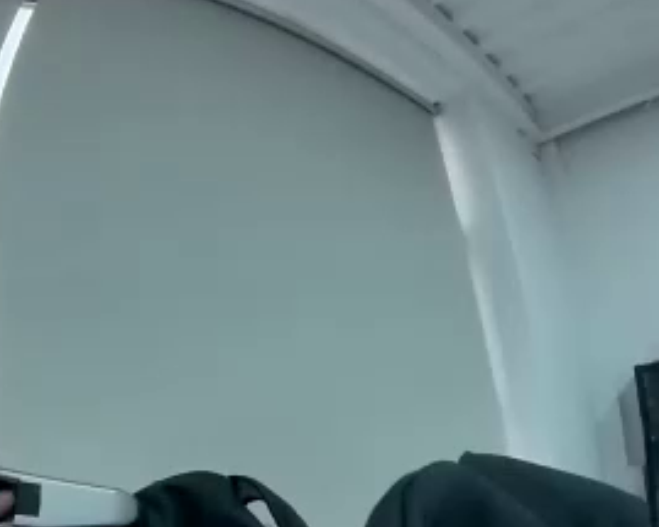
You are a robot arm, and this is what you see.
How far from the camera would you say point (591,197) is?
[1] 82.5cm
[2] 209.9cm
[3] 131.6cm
[2]

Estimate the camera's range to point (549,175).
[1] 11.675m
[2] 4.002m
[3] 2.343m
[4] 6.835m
[3]

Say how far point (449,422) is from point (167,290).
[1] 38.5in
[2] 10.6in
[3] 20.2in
[1]

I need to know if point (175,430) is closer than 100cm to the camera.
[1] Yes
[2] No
[1]

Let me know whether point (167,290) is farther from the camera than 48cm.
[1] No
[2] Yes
[2]

